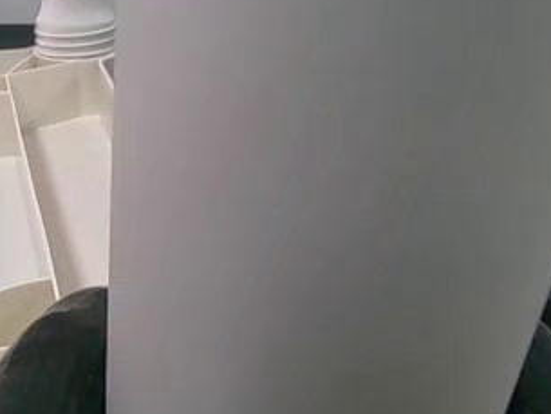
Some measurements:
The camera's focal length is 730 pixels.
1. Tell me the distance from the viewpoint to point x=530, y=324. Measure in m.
0.061m
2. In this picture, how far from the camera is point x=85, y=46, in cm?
35.6cm
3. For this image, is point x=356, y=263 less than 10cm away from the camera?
yes
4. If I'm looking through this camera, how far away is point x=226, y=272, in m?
0.054m
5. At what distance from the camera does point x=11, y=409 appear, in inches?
2.3in
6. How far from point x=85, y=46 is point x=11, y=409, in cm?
32.0cm
